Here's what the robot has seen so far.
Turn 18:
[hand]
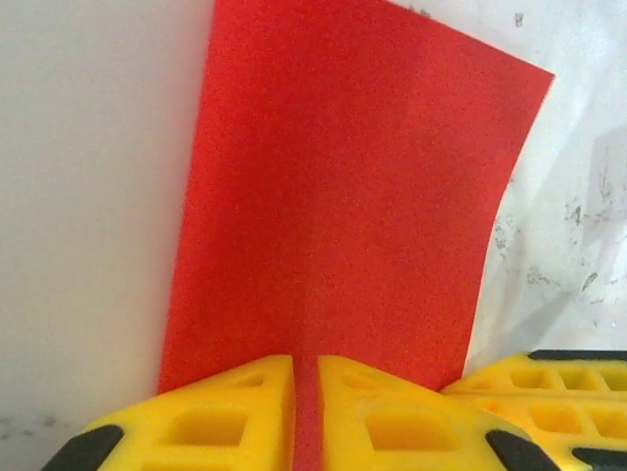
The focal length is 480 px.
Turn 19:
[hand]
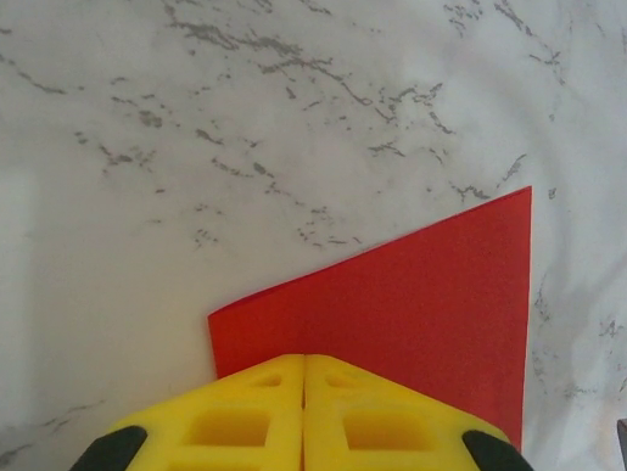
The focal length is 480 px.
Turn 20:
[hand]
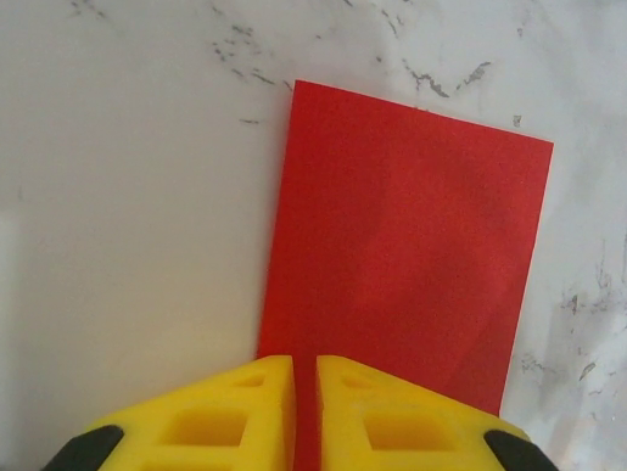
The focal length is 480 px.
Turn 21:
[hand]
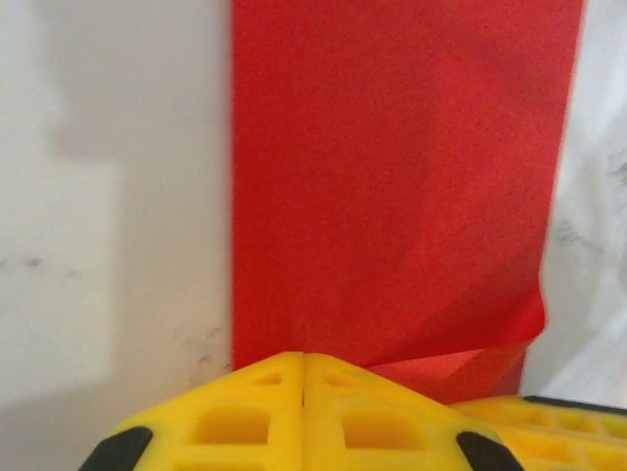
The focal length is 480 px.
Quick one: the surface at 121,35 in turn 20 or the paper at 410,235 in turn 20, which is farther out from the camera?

The paper at 410,235 in turn 20 is the farther one.

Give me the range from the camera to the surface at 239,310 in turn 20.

Approximately 83 millimetres.

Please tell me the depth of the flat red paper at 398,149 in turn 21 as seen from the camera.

Maybe 98 millimetres.

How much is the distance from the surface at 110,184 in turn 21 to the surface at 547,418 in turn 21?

119 millimetres

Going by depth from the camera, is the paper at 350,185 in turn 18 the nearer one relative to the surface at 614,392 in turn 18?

Yep

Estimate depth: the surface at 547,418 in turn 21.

Close to 124 millimetres.

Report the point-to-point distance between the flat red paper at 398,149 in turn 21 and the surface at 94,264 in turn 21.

Close to 61 millimetres.

